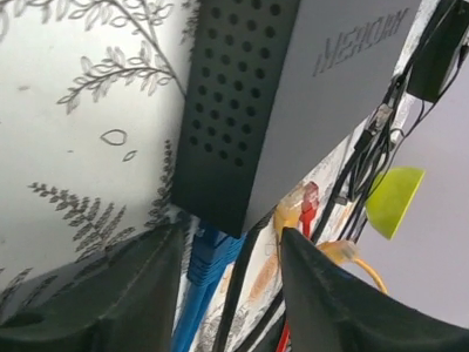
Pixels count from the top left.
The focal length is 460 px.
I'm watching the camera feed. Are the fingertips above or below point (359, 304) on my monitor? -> above
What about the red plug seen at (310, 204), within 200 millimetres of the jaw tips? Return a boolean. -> true
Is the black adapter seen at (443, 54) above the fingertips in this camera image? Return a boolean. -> true
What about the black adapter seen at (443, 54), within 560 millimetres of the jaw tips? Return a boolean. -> true
